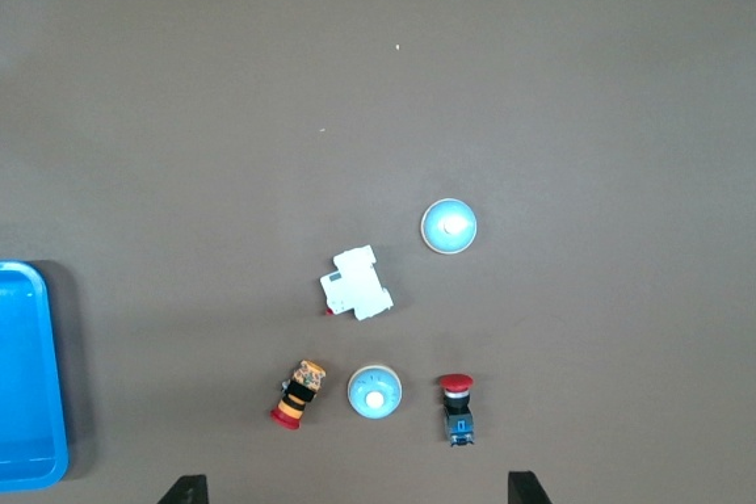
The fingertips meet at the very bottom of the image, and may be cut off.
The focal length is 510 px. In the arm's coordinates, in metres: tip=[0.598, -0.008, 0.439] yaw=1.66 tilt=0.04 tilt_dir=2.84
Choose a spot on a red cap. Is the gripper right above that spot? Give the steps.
Red cap: pixel (457, 383)
Where the gripper would land: (373, 318)
Offset right in the picture ≈ 0.097 m
Offset up in the picture ≈ -0.074 m
Picture right, in the arm's axes = (cos(yaw), sin(yaw)) = (cos(1.66), sin(1.66)) = (-0.089, 0.996)
Picture up, in the arm's axes = (-sin(yaw), cos(yaw)) = (-0.996, -0.089)
Move = offset right × picture right + offset up × picture up = 0.097 × (-0.089, 0.996) + (-0.074) × (-0.996, -0.089) = (0.065, 0.103) m
Target = tip + move = (0.598, -0.008) + (0.065, 0.103) = (0.663, 0.095) m
Length of the move = √(0.065² + 0.103²) = 0.122 m
Lined up (within 0.02 m)? 0.122 ≥ 0.02, so no
